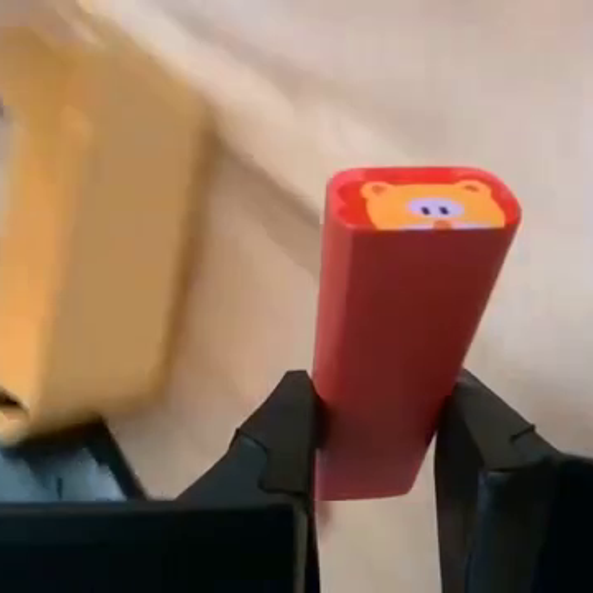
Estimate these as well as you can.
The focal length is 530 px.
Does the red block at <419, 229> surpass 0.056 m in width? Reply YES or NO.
NO.
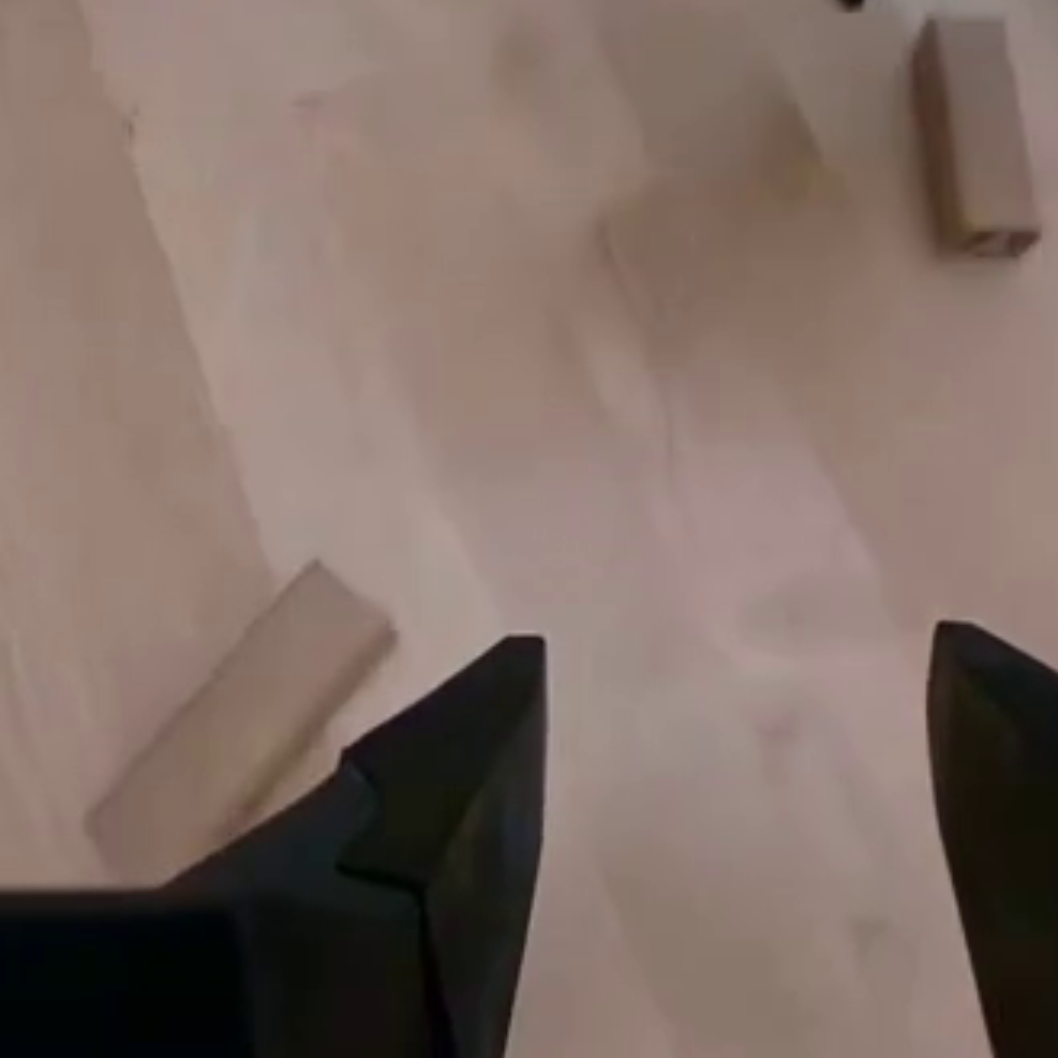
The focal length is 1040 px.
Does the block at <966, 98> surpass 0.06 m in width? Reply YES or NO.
NO.
